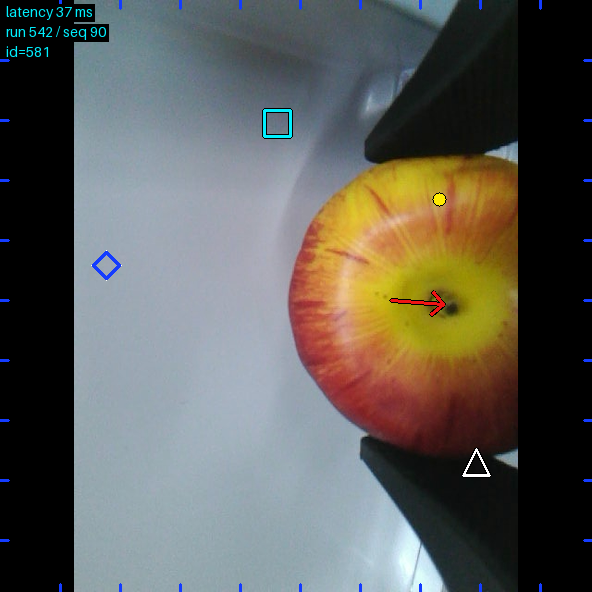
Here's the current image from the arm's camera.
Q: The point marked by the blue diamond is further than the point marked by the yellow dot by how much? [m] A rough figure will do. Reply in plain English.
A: Depth difference is 0.03 meters.
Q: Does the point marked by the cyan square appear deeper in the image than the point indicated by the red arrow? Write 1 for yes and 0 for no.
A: 1
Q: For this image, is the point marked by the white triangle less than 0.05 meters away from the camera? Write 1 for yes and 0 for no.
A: 0
